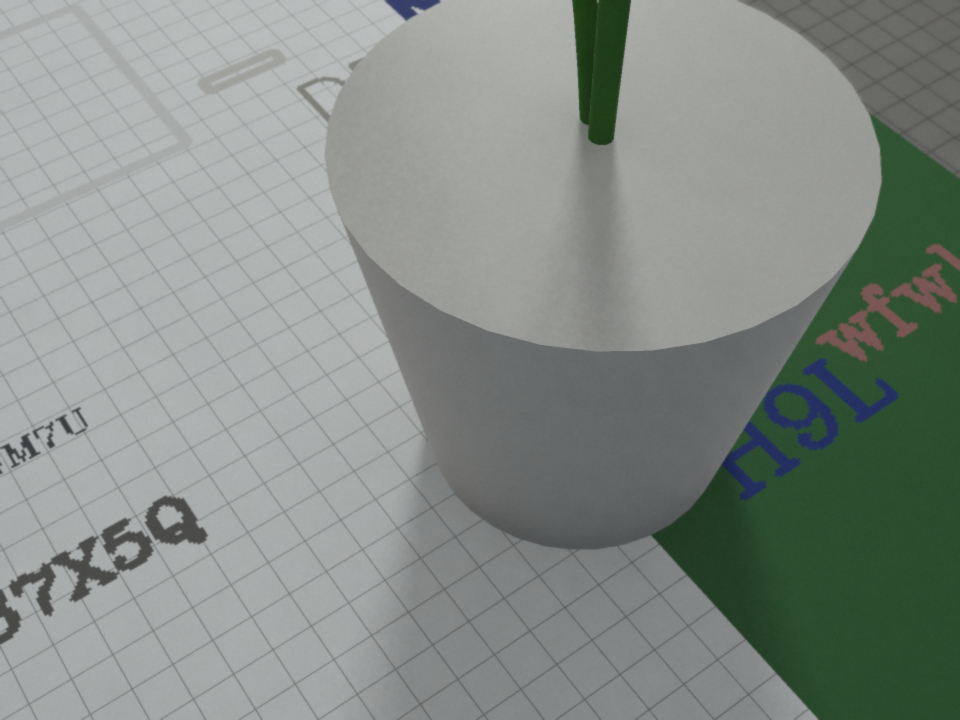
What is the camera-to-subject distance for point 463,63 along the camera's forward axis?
0.681 feet

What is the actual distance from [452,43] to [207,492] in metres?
0.103

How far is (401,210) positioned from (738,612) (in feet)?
0.339

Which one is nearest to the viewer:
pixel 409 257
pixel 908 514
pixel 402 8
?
pixel 409 257

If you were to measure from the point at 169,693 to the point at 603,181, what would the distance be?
0.396 ft

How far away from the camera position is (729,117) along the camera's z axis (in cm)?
19.9

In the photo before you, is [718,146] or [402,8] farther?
[402,8]

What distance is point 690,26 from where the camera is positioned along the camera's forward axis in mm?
213

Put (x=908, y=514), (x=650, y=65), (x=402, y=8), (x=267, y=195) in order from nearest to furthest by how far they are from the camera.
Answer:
1. (x=650, y=65)
2. (x=908, y=514)
3. (x=267, y=195)
4. (x=402, y=8)

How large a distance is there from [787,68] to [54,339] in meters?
0.168

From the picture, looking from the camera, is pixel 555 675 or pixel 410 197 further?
pixel 555 675

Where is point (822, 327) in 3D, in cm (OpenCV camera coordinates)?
(7.7, -0.7, 27.4)

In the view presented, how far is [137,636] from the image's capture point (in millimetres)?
230

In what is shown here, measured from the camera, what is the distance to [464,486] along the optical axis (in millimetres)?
235

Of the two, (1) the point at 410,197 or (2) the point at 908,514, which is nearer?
(1) the point at 410,197

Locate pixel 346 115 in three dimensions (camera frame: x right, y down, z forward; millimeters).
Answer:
(-22, -40, 200)

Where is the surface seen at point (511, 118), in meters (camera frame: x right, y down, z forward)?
(0.005, -0.039, 0.199)

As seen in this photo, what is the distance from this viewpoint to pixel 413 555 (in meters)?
0.240

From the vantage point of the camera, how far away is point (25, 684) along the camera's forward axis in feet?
0.735

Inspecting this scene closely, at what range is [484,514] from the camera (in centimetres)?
24.1

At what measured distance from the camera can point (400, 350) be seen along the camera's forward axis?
20.5 cm

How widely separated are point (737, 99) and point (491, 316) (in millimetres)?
62
